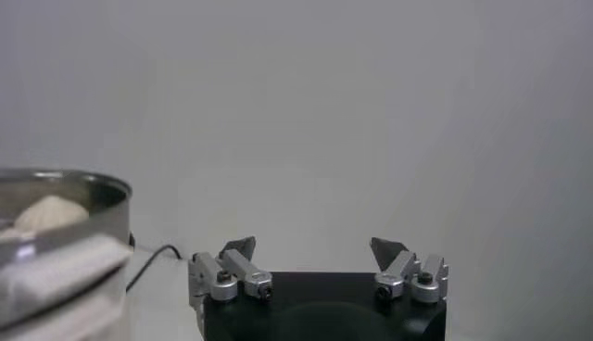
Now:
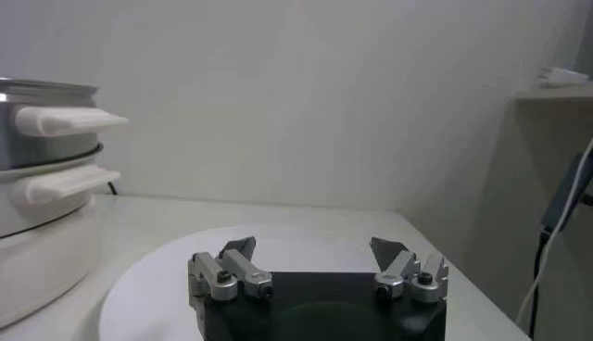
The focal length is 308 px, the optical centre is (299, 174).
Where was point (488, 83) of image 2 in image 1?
out of view
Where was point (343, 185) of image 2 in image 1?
hidden
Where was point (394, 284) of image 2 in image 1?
on the gripper
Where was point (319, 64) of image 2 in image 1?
[400, 140]
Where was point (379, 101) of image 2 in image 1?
[483, 190]
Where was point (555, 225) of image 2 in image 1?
out of view
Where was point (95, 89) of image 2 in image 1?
[114, 209]
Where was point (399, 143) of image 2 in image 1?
[512, 247]
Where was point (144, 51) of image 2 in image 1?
[212, 122]
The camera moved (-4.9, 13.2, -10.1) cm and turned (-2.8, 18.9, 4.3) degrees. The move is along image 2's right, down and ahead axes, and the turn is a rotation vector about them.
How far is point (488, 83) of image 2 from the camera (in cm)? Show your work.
Match in image 1: out of view, so can't triangulate
Depth by eye ≈ 62.2 cm
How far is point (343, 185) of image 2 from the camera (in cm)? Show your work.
Match in image 1: hidden, so can't triangulate
Depth by eye ≈ 65.8 cm
